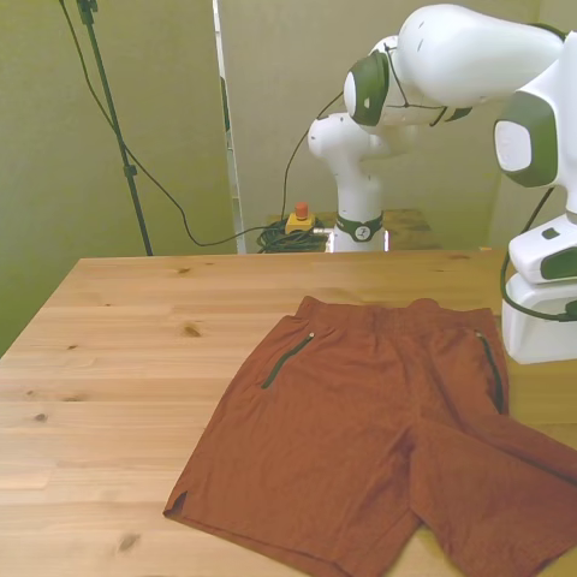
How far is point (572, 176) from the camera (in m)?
0.368
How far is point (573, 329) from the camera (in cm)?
38.9
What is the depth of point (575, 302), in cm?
38.4
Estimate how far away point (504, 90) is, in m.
0.566
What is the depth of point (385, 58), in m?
0.709
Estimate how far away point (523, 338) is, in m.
0.400
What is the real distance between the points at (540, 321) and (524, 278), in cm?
3.9
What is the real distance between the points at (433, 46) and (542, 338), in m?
0.372
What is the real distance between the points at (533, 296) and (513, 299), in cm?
1.4
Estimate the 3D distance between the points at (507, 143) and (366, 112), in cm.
35.6
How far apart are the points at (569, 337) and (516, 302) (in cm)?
5.5
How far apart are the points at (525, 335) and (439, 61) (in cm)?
35.1
